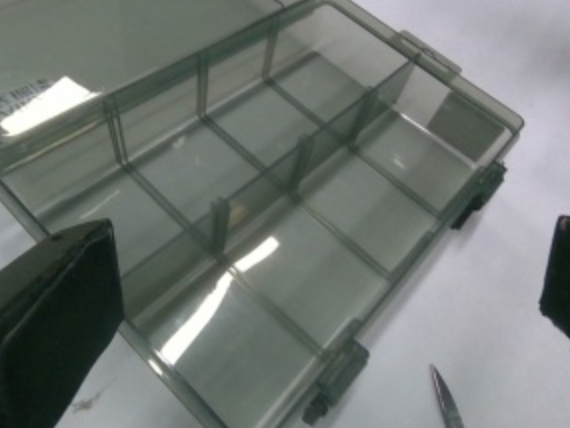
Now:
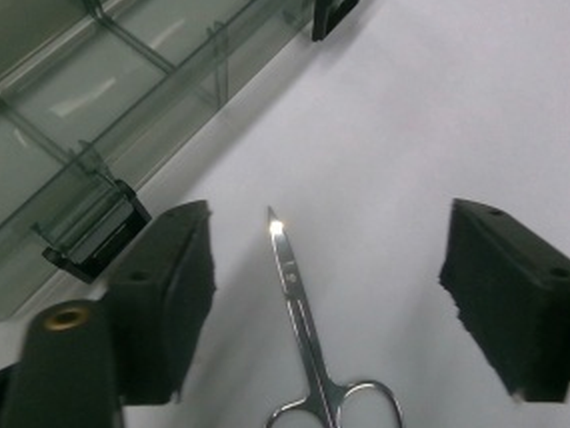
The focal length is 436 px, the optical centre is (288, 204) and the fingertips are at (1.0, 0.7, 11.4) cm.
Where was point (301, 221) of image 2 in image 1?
[456, 377]
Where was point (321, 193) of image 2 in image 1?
[469, 355]
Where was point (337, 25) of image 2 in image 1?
[468, 218]
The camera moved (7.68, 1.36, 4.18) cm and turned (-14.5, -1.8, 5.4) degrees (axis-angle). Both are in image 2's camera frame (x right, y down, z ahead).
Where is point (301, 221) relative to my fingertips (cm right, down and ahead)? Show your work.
Match in image 1: (456, 377)
Lens distortion: small
Without the rotation = (456, 377) rotated by (14.5, 1.8, -5.4) degrees = (471, 244)
Parallax in x = 471 - 301 = 170 px
Pixels from centre = 471 - 288 = 183 px
Depth = (focal length × move right - pixels from centre × move ahead) / parallax = (436 × 7.68 - 183 × 4.18) / 170 = (3348.48 - 764.94) / 170 = 2583.54 / 170 = 15.2 cm
Right of the camera = (x - centre x) × depth / focal length = (301 - 288) × 15.2 / 436 = 0.5 cm
Down from the camera = (y - centre y) × depth / focal length = (221 - 204) × 15.2 / 436 = 0.6 cm
From the fingertips = (right, down, depth) - fingertips = (0.5, 0.6, 15.2) - (1.0, 0.7, 11.4) = (-0.5, -0.1, 3.8) cm
Would the fingertips close on that exact spot? no
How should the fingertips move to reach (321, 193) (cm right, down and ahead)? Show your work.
Match in image 1: (469, 355)
Lens distortion: small
Without the rotation = (469, 355) rotated by (14.5, 1.8, -5.4) degrees = (484, 223)
Parallax in x = 484 - 321 = 163 px
Pixels from centre = 484 - 288 = 196 px
Depth = (focal length × move right - pixels from centre × move ahead) / parallax = (436 × 7.68 - 196 × 4.18) / 163 = (3348.48 - 819.28) / 163 = 2529.2 / 163 = 15.5 cm
Right of the camera = (x - centre x) × depth / focal length = (321 - 288) × 15.5 / 436 = 1.2 cm
Down from the camera = (y - centre y) × depth / focal length = (193 - 204) × 15.5 / 436 = -0.4 cm
From the fingertips = (right, down, depth) - fingertips = (1.2, -0.4, 15.5) - (1.0, 0.7, 11.4) = (0.2, -1.1, 4.1) cm
Would the fingertips close on that exact spot? no
